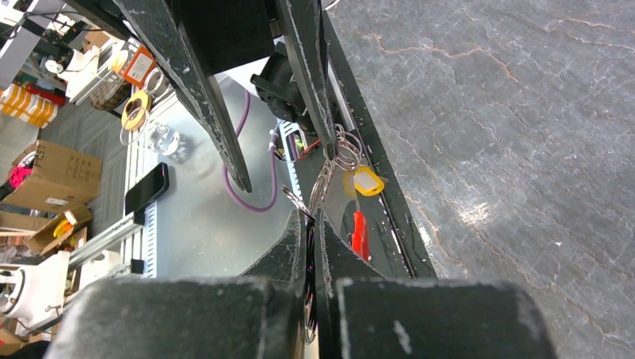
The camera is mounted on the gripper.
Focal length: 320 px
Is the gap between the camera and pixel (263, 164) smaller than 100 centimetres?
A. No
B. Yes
B
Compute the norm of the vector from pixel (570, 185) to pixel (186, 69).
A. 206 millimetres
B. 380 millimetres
B
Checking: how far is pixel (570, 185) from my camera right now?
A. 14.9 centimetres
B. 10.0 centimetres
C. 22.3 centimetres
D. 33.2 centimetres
D
